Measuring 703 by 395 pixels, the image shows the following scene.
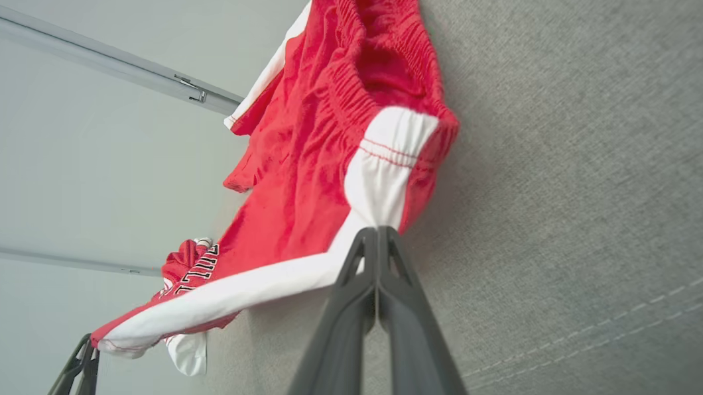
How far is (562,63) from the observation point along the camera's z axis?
11.6 cm

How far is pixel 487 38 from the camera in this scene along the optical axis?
0.14 meters

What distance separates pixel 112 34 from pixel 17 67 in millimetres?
188

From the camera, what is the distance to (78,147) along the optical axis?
779 millimetres

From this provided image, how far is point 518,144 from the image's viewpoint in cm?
12.8

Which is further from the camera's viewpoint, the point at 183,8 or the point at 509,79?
the point at 183,8

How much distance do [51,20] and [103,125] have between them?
0.23 m

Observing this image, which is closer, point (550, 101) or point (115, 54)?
point (550, 101)

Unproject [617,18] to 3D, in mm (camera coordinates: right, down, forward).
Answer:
(87, -59, 102)

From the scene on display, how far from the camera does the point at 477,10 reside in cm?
14.9

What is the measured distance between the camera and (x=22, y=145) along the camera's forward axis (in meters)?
0.73

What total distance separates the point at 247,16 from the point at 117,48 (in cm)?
26.7

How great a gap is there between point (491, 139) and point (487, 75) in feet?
0.09

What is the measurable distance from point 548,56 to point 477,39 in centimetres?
3.7

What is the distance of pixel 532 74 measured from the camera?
0.12 metres

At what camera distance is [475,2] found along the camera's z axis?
15.0 cm

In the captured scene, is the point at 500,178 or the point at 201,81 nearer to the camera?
the point at 500,178

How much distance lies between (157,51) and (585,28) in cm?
80.6

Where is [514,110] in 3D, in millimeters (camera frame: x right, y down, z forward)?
(65, -35, 130)

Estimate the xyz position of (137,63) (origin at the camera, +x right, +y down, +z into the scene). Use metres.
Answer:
(-0.444, -0.279, 0.696)

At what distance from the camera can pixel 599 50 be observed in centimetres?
10.6
